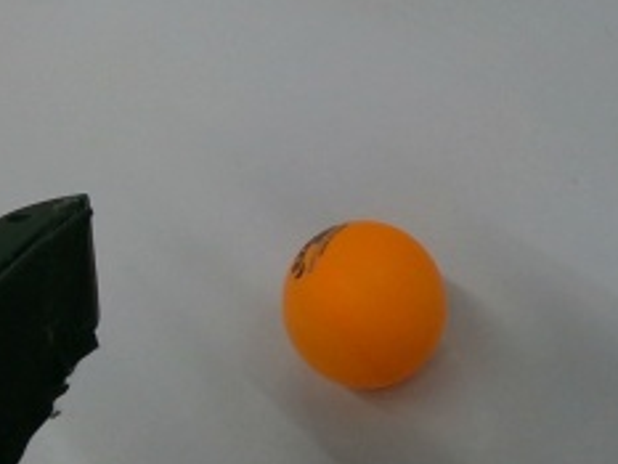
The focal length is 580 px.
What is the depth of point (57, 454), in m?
0.141
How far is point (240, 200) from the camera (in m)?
0.188
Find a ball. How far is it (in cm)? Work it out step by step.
Location: (367, 303)
Opposite edges: (305, 245), (423, 364)
Size in the image = sqrt((423 - 305)**2 + (364 - 245)**2) = 168 px
Physical size ~ 3.8 cm
Depth = focal length * physical size / size in the image = 580 * 3.8 / 168 = 13.1 cm
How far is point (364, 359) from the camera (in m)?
0.128
